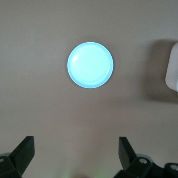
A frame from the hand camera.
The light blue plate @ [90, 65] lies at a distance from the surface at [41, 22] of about 26 cm.
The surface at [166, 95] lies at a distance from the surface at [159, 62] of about 15 cm.
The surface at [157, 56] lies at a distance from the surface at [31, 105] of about 58 cm.
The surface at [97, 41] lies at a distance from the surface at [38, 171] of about 68 cm.
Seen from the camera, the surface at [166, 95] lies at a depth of 62 cm.
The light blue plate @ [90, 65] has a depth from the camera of 60 cm.
